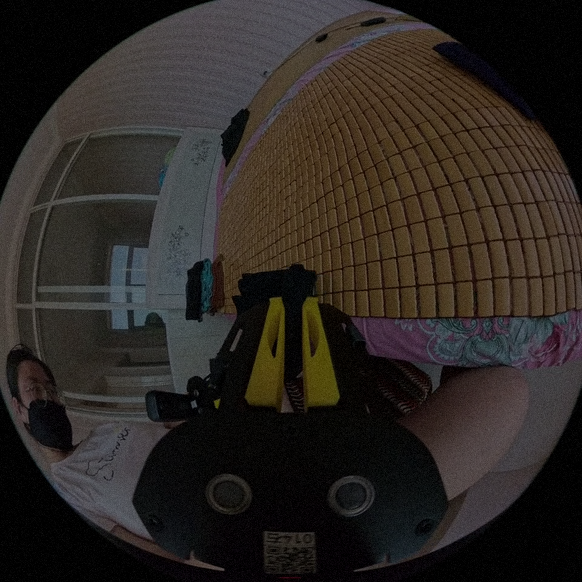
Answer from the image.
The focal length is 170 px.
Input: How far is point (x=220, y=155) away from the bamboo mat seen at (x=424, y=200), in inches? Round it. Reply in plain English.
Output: Approximately 76 inches.
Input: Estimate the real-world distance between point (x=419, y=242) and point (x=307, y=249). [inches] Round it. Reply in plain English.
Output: It comes to 9 inches.
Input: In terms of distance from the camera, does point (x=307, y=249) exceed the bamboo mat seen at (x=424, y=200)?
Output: Yes.
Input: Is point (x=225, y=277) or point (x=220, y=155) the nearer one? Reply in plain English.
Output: That would be point (x=225, y=277).
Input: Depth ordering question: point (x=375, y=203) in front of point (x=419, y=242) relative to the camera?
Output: No.
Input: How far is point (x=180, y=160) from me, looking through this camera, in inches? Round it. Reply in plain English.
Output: Its depth is about 44 inches.
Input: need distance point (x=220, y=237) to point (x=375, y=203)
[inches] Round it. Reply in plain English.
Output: Best guess: 44 inches.
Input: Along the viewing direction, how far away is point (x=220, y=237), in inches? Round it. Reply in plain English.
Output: The camera is 44 inches from point (x=220, y=237).
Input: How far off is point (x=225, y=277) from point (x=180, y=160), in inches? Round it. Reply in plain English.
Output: roughly 54 inches
